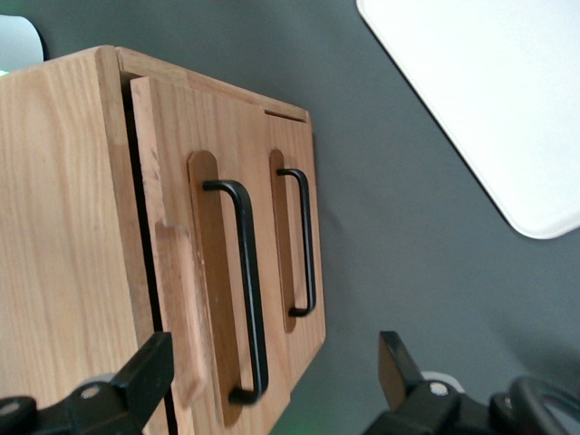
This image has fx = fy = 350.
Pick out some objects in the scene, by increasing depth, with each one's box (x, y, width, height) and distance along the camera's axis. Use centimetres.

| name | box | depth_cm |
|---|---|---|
| wooden cabinet | [0, 46, 324, 389] | 22.1 |
| white tray | [357, 0, 223, 238] | 39.4 |

